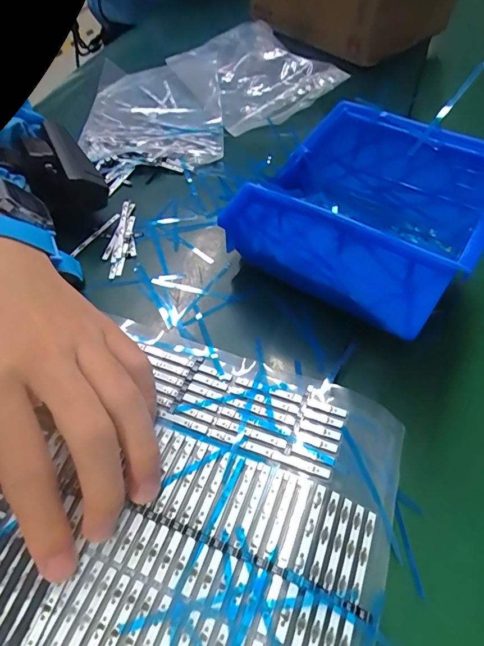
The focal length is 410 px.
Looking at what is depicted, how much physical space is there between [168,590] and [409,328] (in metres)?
0.174

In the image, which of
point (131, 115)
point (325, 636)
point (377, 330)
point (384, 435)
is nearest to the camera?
point (325, 636)

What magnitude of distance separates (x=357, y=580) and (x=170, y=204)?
277 millimetres

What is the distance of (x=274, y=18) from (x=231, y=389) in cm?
54.2

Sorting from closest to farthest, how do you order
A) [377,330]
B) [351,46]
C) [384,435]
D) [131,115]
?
1. [384,435]
2. [377,330]
3. [131,115]
4. [351,46]

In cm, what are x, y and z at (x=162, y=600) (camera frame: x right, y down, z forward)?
(-3.2, 11.2, 16.7)

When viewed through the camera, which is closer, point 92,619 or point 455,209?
point 92,619

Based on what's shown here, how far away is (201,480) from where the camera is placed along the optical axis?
0.196 metres

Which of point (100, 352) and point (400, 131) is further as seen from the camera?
point (400, 131)

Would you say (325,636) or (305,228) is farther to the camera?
(305,228)

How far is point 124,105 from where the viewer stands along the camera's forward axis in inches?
16.63

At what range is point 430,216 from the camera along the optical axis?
0.897 ft

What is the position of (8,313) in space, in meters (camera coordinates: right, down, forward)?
(-0.105, -0.004, 0.187)

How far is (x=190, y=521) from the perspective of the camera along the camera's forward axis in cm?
18.5

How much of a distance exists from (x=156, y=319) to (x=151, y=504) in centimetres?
11.0

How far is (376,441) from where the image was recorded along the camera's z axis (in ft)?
0.694

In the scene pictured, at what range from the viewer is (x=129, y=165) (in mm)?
353

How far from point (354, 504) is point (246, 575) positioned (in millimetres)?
57

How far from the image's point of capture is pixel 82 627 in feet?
0.536

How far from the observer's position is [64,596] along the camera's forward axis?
0.557 feet

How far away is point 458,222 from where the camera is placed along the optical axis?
265mm

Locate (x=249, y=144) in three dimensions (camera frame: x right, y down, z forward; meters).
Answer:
(0.007, -0.163, 0.377)

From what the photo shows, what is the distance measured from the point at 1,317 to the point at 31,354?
0.023m
